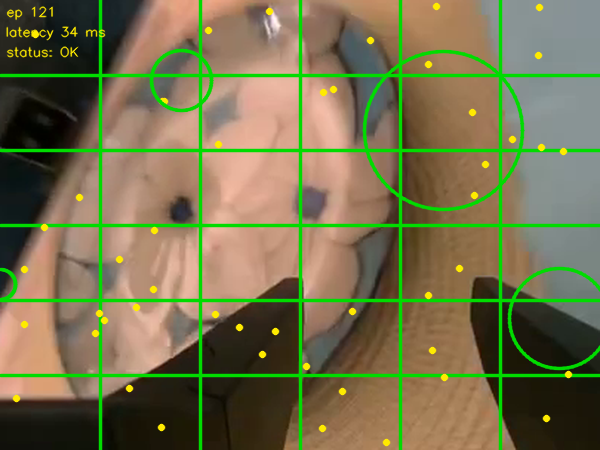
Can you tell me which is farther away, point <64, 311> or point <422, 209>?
Point <64, 311>
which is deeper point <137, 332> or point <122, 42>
Point <122, 42>
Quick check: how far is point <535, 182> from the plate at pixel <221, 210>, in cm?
14.3 centimetres
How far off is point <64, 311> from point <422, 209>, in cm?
18.1 centimetres
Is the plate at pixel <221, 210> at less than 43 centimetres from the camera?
Yes
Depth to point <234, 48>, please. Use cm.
25.4 centimetres
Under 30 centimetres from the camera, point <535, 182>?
Yes
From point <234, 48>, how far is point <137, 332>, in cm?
15.2 centimetres
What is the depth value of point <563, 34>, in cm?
17.0 centimetres
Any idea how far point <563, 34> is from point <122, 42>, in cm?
71.4 centimetres
